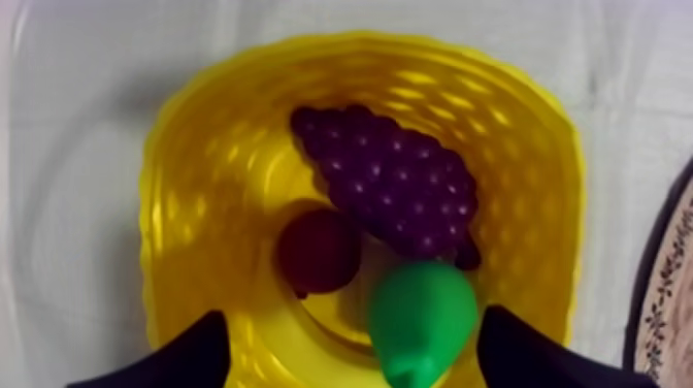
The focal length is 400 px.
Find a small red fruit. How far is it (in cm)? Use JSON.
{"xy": [318, 252], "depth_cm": 23.4}
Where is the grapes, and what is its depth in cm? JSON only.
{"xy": [392, 186], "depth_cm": 22.1}
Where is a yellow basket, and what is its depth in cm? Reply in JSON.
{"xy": [175, 186], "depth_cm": 17.6}
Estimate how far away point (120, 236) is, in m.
0.277
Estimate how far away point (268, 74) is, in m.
0.174
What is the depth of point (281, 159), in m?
0.237
